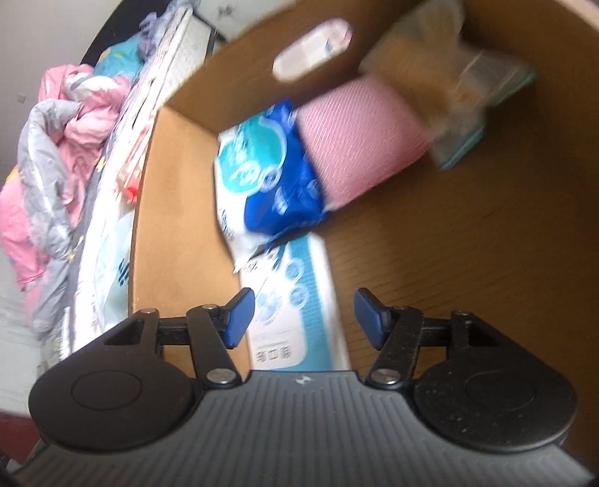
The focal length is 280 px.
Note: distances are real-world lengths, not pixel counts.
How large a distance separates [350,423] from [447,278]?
0.440ft

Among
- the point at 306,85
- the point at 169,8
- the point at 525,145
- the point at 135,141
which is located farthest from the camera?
the point at 169,8

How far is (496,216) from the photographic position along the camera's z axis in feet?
0.466

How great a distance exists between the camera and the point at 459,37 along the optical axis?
130mm

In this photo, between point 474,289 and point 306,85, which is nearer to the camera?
point 474,289

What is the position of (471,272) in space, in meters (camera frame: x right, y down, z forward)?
(0.100, 0.025, 0.144)

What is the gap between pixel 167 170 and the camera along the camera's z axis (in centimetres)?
19.5

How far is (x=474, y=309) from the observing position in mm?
137

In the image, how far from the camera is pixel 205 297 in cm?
17.8

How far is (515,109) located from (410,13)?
10.7 centimetres

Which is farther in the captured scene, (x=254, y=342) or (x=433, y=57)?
(x=254, y=342)

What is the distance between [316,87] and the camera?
0.773 feet

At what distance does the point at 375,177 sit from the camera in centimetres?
17.2

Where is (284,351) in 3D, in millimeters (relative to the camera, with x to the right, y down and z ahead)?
(-13, 80, 172)

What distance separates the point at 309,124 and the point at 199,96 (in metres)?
0.109

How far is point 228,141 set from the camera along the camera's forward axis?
0.240 metres

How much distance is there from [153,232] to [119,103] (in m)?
1.064

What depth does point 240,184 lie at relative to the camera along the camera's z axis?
8.26 inches

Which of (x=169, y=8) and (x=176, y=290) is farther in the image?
(x=169, y=8)

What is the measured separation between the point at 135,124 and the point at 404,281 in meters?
0.790

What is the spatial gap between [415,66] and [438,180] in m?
0.082

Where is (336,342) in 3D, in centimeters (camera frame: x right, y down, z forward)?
(1.9, 6.8, 15.9)

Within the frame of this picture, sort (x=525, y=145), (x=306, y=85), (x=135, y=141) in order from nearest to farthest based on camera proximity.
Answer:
(x=525, y=145) → (x=306, y=85) → (x=135, y=141)
